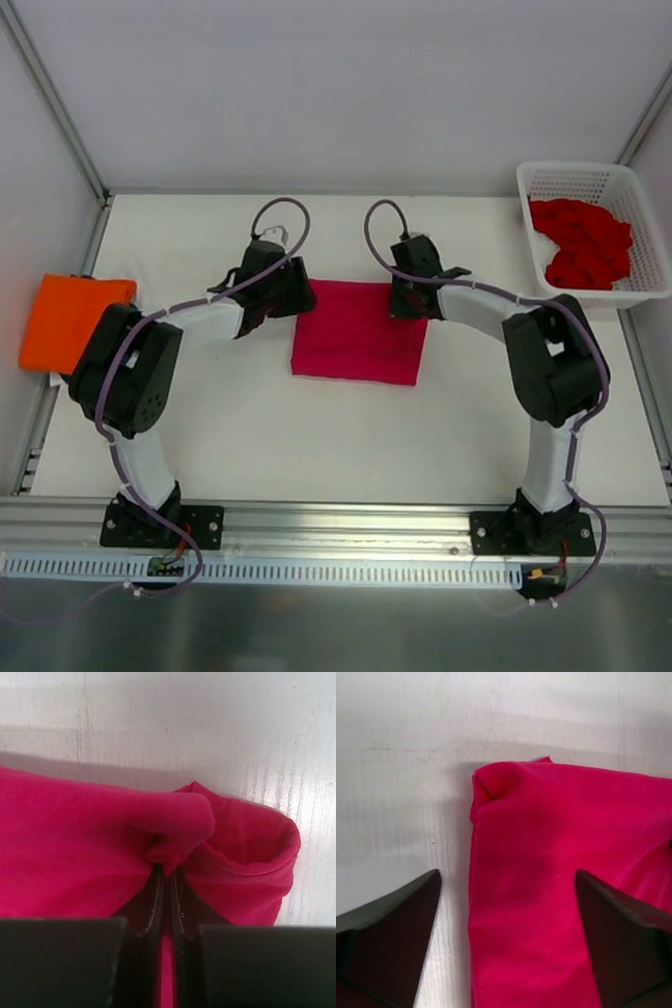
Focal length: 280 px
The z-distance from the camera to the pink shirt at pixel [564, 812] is 15.5 cm.
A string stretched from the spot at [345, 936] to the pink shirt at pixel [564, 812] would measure 12.2 cm.
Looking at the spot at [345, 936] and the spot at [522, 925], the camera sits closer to the spot at [345, 936].
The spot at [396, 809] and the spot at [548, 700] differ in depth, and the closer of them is the spot at [396, 809].
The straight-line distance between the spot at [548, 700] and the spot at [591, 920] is 15.3 cm.
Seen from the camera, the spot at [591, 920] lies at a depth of 11.9 cm.
